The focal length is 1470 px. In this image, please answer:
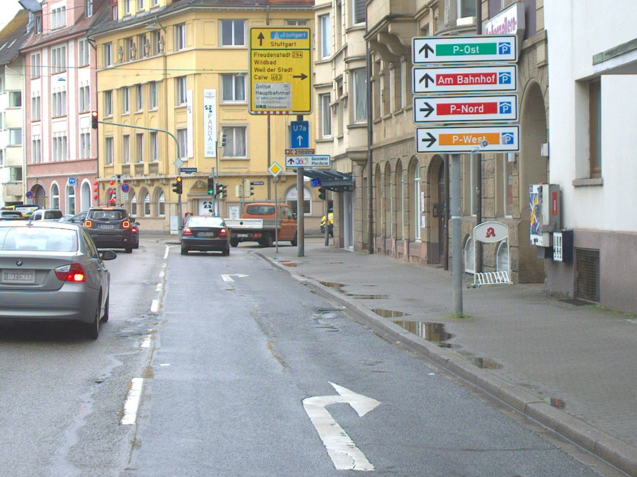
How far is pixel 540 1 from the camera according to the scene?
86.7 feet

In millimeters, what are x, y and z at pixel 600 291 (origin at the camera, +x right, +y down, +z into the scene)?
(4432, 822, 23189)

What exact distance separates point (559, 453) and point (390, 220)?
3766 centimetres

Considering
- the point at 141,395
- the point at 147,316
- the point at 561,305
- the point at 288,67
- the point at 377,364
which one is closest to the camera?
the point at 141,395

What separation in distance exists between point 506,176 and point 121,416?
19.1m

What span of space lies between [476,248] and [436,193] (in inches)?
212

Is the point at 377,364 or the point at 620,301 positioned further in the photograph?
the point at 620,301

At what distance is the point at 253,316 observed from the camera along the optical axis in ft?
70.0

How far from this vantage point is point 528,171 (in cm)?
2760

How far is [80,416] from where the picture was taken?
1125cm

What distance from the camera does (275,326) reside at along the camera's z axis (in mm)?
20071

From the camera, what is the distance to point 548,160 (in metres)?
27.3

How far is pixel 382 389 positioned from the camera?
1343cm

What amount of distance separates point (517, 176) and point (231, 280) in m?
6.46

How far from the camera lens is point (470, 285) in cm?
2756

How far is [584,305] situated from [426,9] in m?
18.6

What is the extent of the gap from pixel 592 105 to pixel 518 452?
554 inches

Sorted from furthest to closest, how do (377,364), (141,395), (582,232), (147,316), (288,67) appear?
1. (288,67)
2. (582,232)
3. (147,316)
4. (377,364)
5. (141,395)

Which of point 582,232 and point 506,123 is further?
point 582,232

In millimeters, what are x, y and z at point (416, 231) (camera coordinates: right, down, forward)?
(2862, -202, 43268)

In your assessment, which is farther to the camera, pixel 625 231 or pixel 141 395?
pixel 625 231

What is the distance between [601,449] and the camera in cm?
1010

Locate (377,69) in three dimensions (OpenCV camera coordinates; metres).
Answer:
(2.03, -5.82, 50.92)
